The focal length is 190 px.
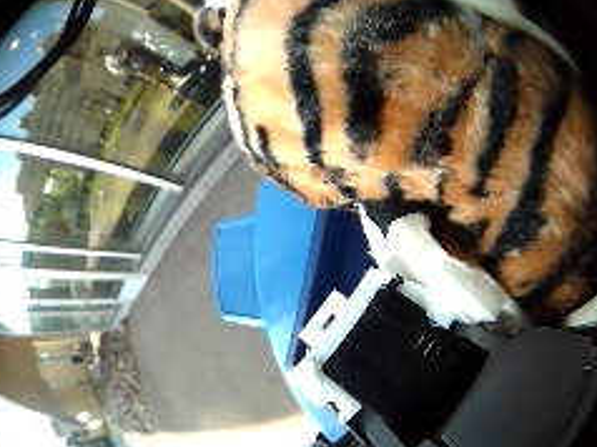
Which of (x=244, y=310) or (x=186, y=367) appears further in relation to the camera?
(x=186, y=367)

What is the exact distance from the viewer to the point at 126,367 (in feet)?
6.667

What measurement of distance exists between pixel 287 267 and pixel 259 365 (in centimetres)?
123.1

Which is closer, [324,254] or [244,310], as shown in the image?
[324,254]

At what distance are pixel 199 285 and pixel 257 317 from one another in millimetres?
1090

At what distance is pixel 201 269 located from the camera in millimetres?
1526

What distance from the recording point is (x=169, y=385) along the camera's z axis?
1549mm

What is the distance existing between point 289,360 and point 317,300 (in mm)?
84

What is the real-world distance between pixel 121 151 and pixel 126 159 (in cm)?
7.4

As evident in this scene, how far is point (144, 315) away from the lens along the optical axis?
2008 mm

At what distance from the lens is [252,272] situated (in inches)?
30.08

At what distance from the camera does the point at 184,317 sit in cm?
155.1

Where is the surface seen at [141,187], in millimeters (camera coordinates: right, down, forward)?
(-1342, -357, 1331)

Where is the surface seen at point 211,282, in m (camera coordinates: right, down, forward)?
(-0.720, 0.485, 1.444)

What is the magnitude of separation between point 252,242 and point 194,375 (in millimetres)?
1763

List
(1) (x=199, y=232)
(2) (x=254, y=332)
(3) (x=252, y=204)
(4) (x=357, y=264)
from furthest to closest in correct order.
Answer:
(1) (x=199, y=232)
(3) (x=252, y=204)
(2) (x=254, y=332)
(4) (x=357, y=264)

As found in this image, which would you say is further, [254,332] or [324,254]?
[254,332]

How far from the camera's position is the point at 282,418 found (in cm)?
94.3

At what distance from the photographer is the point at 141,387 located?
1.961 meters

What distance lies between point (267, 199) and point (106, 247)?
2237 millimetres

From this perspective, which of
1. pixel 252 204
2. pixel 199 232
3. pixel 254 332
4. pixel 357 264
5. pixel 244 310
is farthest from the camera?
pixel 199 232

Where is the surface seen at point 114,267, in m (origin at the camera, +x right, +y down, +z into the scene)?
(-2.206, 0.467, 1.620)

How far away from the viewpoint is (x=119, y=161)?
3.387ft
